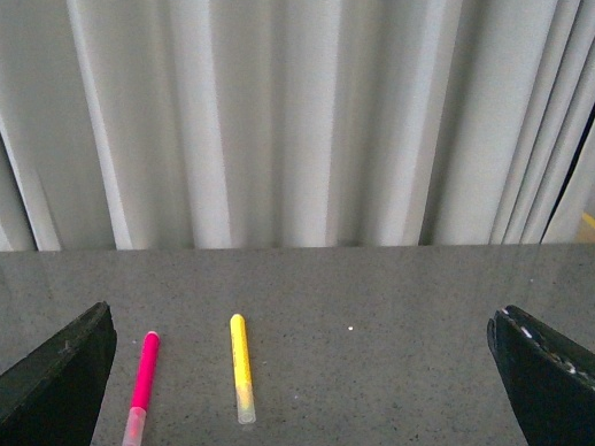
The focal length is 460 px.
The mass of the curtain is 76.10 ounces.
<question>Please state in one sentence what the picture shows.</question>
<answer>The picture shows a gripper's view of a pink and a yellow marker-like stick lying on a dark grey surface before a light-coloured curtain.</answer>
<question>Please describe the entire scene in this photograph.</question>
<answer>Two slender, stick-like objects, one pink and one yellow, lie on a dark grey surface in front of a pale grey curtain. Dark, mesh-textured gripper fingers enter from the lower left and lower right. A small part of a yellow object is also visible at the right edge.</answer>
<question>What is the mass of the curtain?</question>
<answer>The mass of the curtain is 76.10 ounces.</answer>
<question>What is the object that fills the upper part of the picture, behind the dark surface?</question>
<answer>It is a pale grey curtain hanging in vertical folds.</answer>
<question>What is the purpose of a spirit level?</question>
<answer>A spirit level is used to check whether a surface is perfectly horizontal or vertical.</answer>
<question>What two moves in the plane at right angles to the fingers would put the TCP in line with the pink pen near (x=140, y=391)?</question>
<answer>119 millimetres left and 288 millimetres down, roughly.</answer>
